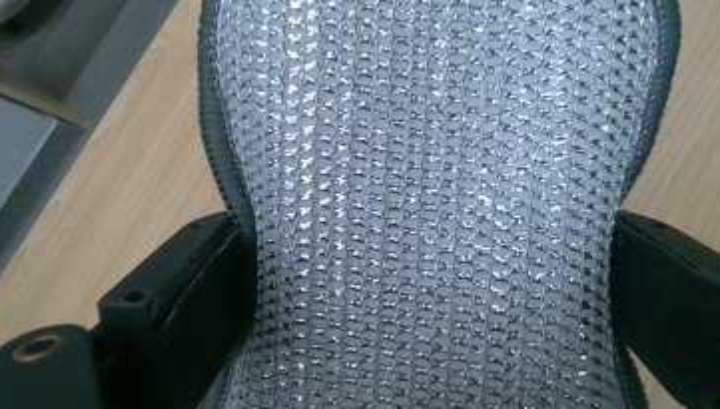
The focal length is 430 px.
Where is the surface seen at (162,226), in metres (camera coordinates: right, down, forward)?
(-0.158, 0.018, 0.349)

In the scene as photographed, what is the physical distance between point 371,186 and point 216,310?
3.5 cm

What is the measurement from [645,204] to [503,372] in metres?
0.202

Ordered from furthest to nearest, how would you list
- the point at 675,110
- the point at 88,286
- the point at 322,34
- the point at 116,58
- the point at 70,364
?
the point at 116,58, the point at 88,286, the point at 675,110, the point at 322,34, the point at 70,364

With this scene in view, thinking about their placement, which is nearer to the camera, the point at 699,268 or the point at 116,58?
the point at 699,268

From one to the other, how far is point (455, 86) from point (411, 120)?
10 mm

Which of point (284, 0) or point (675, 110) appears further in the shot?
point (675, 110)

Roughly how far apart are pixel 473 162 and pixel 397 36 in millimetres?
27

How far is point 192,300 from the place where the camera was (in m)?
0.069

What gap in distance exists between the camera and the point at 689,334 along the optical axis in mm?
66

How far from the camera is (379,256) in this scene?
0.263ft

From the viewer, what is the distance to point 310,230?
8.1cm

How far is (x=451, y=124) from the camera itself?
7.9 centimetres

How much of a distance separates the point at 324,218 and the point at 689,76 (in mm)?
261

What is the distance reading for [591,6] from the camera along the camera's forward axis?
0.250 feet

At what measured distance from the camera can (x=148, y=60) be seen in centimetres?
39.7

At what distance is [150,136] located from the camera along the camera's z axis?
37.7 centimetres

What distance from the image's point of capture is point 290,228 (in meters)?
0.081

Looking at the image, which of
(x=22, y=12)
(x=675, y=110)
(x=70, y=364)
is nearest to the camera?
(x=70, y=364)

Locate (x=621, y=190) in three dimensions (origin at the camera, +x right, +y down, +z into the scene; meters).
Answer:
(0.049, -0.003, 0.080)

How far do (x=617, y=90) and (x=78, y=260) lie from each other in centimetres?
41.8

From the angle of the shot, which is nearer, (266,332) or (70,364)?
(70,364)

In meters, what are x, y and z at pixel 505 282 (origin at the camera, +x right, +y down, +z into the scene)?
(0.027, 0.014, 0.080)
